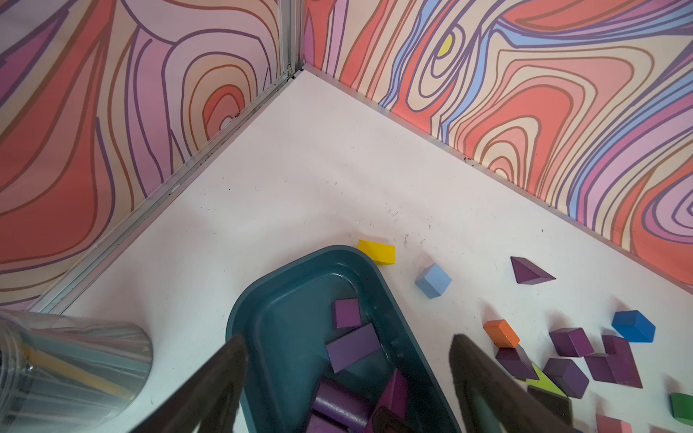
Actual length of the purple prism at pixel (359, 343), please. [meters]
0.060
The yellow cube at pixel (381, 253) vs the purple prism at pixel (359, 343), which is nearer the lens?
purple prism
